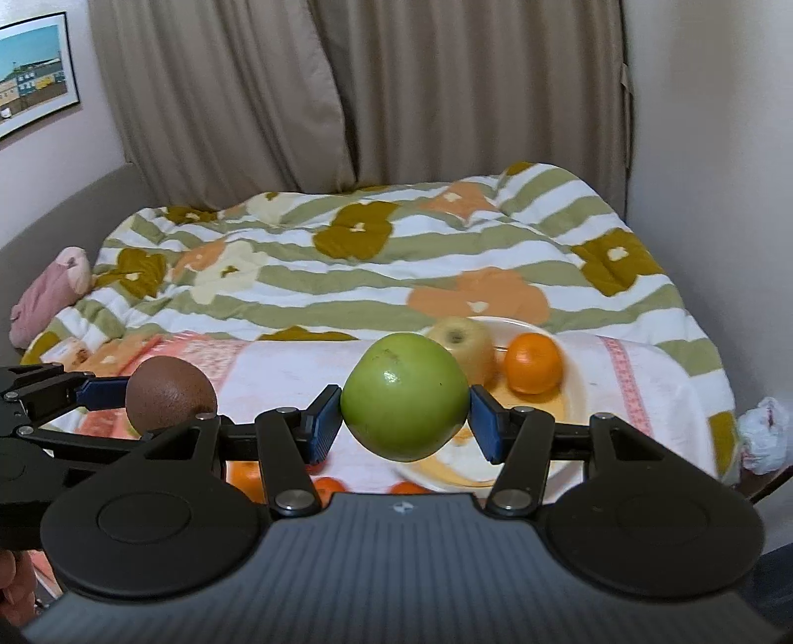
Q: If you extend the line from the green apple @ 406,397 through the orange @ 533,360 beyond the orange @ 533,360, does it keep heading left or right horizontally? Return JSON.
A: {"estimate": "right"}
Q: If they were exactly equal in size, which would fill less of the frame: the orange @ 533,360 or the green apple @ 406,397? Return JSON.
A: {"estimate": "the orange"}
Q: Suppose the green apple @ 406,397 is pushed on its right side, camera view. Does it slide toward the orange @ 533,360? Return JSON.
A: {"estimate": "no"}
